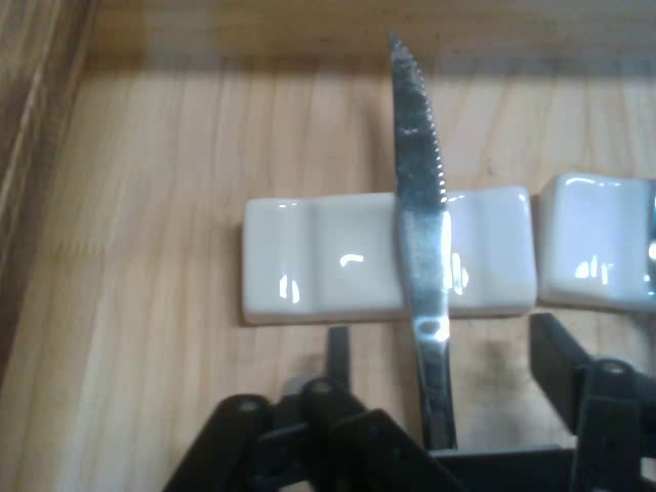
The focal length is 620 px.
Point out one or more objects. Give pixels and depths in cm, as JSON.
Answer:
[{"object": "steel knife", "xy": [420, 205], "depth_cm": 21.8}]

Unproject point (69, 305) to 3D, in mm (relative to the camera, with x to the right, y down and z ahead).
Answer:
(-99, 23, 237)

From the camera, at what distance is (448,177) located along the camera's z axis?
244mm

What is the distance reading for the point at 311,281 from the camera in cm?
21.7

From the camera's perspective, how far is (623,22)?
0.234 metres

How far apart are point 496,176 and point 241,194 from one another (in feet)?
0.331

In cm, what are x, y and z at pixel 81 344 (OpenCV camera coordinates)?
(-9.2, 3.7, 23.2)

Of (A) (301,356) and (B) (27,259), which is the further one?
(A) (301,356)

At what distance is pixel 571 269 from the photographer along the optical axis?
213 mm

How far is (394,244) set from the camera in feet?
0.712

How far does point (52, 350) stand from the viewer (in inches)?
9.13

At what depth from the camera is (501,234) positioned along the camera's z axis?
0.216 m

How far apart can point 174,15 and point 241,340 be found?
0.428ft

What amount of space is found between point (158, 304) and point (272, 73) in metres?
0.109

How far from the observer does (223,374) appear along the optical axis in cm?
22.5

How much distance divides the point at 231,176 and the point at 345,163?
0.047 meters

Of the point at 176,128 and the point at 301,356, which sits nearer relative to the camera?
the point at 301,356

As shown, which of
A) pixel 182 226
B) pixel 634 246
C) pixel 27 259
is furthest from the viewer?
pixel 182 226
